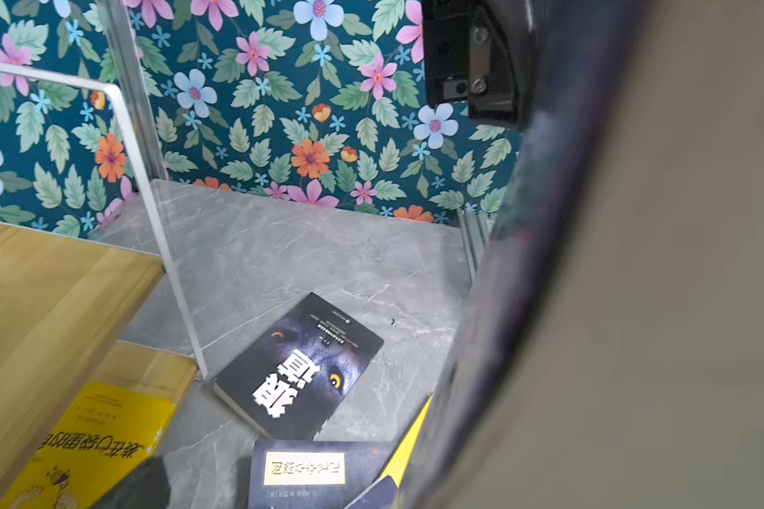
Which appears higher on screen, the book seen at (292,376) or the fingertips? the book seen at (292,376)
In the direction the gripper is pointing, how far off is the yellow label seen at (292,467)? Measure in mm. 204
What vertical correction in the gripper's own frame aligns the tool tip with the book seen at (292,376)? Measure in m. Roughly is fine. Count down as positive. 0.25
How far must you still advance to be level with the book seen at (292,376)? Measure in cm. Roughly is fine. 32
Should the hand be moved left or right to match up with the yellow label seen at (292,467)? left
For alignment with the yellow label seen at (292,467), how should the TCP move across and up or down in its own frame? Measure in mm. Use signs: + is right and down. (-62, 276)
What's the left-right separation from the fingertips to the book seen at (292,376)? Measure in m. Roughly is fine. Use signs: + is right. -0.08
